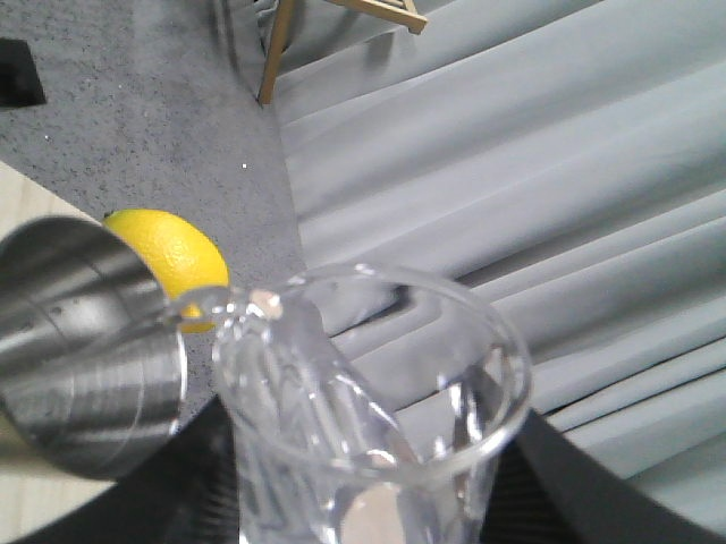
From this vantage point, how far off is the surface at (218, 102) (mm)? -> 685
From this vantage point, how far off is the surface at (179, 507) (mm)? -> 69
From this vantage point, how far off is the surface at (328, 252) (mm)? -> 764
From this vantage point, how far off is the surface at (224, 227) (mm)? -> 568
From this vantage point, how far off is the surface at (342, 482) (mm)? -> 99
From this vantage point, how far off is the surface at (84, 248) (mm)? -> 103
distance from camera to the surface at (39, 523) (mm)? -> 244
